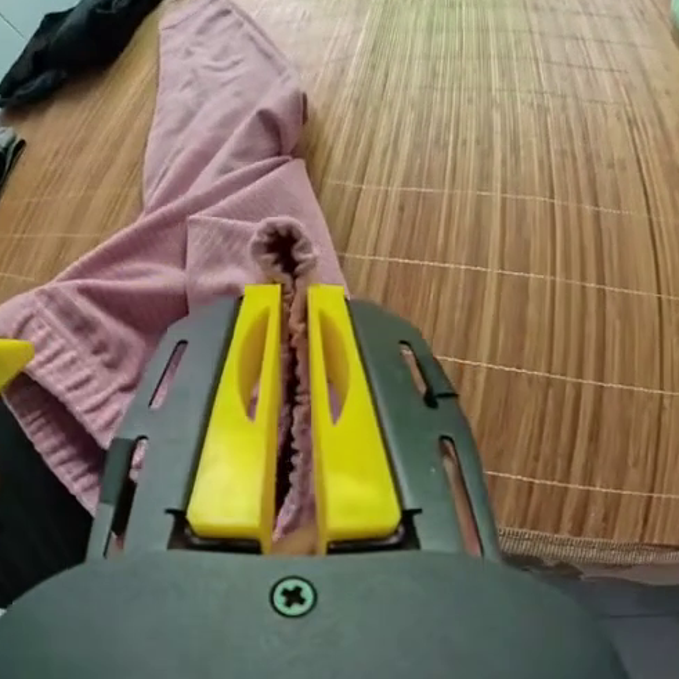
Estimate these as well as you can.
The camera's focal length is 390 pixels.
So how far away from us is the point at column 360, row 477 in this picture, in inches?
About 2.8 inches
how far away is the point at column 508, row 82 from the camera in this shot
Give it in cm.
About 31.0 centimetres
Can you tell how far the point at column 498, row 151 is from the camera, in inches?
About 11.6 inches
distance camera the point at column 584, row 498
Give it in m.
About 0.212 metres
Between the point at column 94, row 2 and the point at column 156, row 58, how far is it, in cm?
About 25.4 centimetres
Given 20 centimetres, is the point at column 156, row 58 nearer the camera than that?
No
